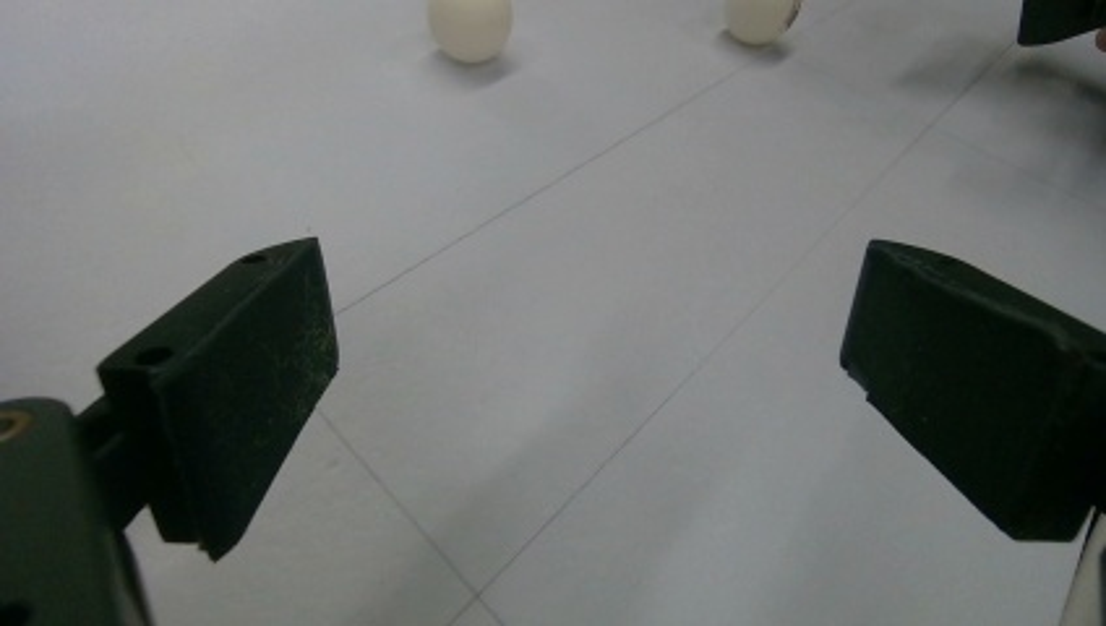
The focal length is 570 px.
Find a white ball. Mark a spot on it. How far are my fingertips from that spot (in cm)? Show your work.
Where the fingertips would meet: at (577, 288), depth ≈ 10.8 cm
White ball: at (473, 27), depth ≈ 25.2 cm
Forward = object depth − fingertip depth = 25.2 − 10.8 = 14.4 cm
Right of the fingertips ≈ -4.0 cm
Down from the fingertips ≈ -12.3 cm
Total distance = √(forward² + right² + down²) = √(14.4² + (-4.0)² + (-12.3)²) = 19.4 cm
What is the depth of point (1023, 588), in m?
0.145
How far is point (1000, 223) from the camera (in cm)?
24.3
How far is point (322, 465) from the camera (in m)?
0.146
